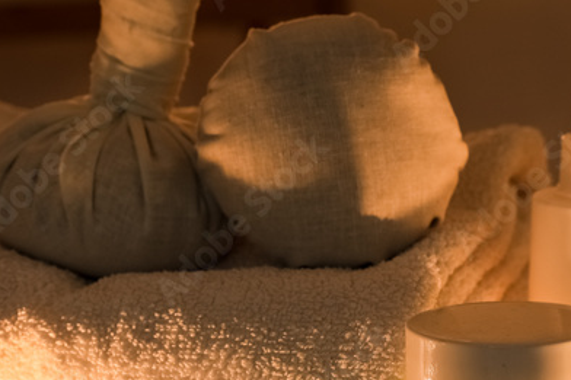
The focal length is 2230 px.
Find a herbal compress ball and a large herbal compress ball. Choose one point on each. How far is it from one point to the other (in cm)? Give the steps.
Herbal compress ball: at (136, 66), depth ≈ 76.2 cm
Large herbal compress ball: at (329, 143), depth ≈ 72.9 cm
Gap in the image plane ≈ 7.2 cm
Depth gap = 76.2 - 72.9 = 3.3 cm
Distance = √(gap in the image plane² + depth gap²) = √(7.2² + 3.3²) = 7.9 cm
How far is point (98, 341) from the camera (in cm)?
71.2
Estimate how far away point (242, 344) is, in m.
0.702
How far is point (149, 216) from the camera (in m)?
0.757
